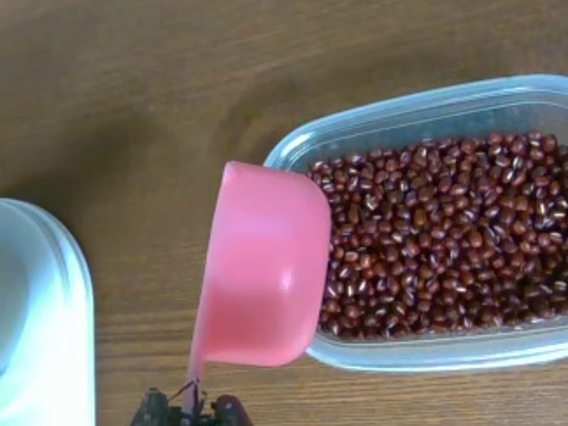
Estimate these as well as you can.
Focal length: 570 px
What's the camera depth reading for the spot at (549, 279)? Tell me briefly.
It's roughly 27.4 centimetres from the lens.
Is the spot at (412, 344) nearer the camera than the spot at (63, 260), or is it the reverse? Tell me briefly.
That's the spot at (412, 344).
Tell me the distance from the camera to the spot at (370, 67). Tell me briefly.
Roughly 35.2 centimetres from the viewpoint.
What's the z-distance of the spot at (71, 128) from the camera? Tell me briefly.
39.2 centimetres.
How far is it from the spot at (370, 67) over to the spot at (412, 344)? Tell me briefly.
Around 17.5 centimetres, point to point.
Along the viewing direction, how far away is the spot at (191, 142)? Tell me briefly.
Around 36.8 centimetres.
